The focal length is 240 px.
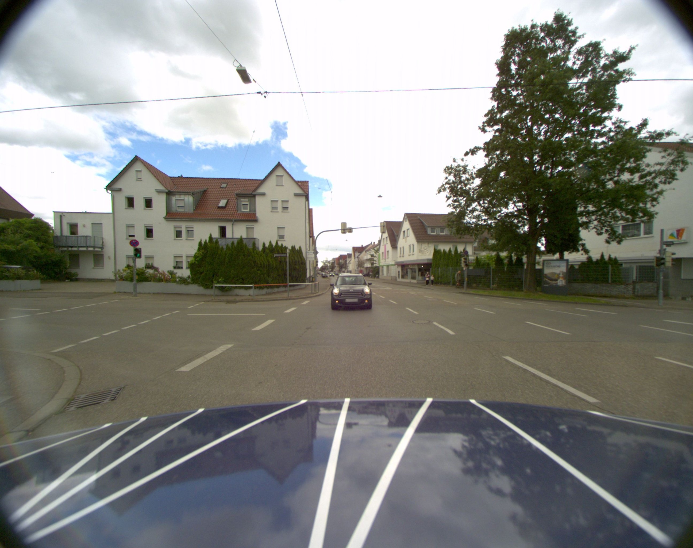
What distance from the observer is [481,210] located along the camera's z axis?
19.4 metres

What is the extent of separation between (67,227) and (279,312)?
2749cm

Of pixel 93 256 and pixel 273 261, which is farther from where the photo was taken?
pixel 93 256

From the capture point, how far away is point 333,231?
68.4 ft

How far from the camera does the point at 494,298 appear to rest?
16.8m

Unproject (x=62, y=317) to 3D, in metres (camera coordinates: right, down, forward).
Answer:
(-10.44, 1.48, 8.90)

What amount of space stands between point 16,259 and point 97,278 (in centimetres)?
531

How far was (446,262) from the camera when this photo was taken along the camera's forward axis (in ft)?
91.5

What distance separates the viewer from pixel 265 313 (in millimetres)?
10522

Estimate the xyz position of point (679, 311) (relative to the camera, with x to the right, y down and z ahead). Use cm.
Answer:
(1693, 178, 1242)

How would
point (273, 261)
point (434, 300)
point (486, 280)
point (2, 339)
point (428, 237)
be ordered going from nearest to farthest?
point (2, 339), point (434, 300), point (273, 261), point (486, 280), point (428, 237)

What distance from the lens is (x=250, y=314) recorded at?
407 inches

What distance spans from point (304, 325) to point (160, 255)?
2370 centimetres

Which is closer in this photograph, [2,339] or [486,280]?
[2,339]

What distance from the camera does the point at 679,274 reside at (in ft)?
59.9

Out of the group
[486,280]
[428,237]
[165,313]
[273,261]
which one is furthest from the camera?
[428,237]

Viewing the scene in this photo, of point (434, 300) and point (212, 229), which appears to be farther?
point (212, 229)

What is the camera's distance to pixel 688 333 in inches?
276

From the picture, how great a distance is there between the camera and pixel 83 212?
24.3 metres

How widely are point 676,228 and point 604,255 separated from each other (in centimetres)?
438

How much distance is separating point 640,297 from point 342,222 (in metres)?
23.5

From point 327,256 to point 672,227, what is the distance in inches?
2304

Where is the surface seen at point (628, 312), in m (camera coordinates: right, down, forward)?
(13.14, 1.67, 11.40)
